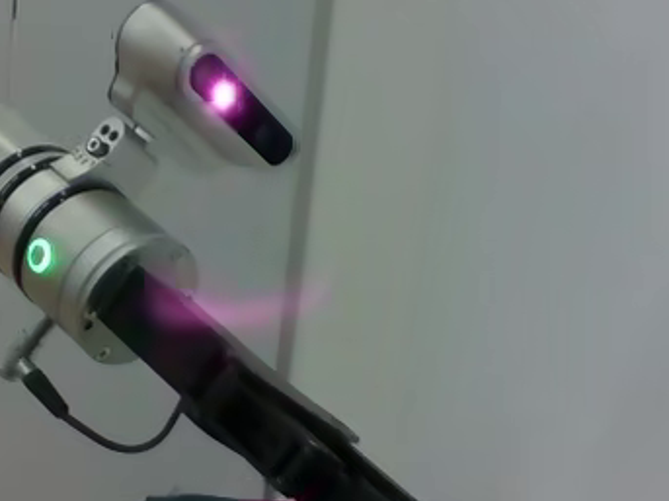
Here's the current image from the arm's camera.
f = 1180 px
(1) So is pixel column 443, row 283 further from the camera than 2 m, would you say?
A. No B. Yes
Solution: A.
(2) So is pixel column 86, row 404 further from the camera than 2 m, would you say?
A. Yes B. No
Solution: B.
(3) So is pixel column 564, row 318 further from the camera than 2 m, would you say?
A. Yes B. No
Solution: B.
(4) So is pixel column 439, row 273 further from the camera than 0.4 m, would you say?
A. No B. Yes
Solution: B.
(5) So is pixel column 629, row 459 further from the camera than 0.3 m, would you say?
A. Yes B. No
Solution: A.
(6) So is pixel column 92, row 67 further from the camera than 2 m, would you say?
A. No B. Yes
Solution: A.
